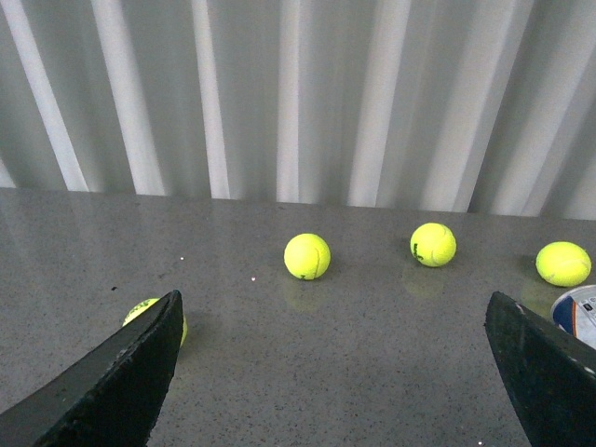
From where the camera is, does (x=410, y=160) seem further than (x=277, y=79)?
Yes

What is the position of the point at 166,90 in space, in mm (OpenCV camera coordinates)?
(-234, -246, 658)

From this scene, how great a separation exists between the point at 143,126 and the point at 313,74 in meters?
0.323

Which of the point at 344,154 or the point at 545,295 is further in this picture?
the point at 344,154

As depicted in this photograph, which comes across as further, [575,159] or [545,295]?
[575,159]

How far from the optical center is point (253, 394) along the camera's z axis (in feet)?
1.256

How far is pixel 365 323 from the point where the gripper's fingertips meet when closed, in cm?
39.8

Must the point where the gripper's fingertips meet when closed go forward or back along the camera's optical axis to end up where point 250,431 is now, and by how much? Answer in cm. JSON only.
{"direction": "forward", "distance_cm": 24.8}

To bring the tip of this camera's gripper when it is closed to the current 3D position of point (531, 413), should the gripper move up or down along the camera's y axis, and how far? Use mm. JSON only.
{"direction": "down", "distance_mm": 20}

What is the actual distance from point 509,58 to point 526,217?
12.77 inches

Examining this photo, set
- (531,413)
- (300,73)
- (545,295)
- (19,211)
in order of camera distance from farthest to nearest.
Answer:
(19,211) > (300,73) > (545,295) > (531,413)

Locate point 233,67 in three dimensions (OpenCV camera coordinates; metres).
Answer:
(-0.108, -0.273, 0.626)

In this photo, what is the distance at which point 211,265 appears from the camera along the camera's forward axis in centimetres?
56.5

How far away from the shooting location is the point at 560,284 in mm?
557

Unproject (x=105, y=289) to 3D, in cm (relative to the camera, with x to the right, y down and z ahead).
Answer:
(-26.5, 8.3, 51.0)

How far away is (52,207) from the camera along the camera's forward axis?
70.8 cm

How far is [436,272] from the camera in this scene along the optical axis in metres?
0.581

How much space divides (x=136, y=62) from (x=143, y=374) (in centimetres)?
67.2

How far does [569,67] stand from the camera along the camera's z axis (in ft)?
1.977

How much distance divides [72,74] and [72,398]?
76.5 cm

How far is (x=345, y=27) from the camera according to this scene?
0.596 metres

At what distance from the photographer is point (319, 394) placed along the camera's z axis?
38.6 cm

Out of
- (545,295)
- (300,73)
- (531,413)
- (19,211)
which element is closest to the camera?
(531,413)

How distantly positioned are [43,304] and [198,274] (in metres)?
0.201

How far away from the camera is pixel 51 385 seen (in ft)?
0.217

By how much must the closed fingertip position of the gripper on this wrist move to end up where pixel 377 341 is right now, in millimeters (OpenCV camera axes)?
(89, 115, 351)

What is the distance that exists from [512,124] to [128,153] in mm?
724
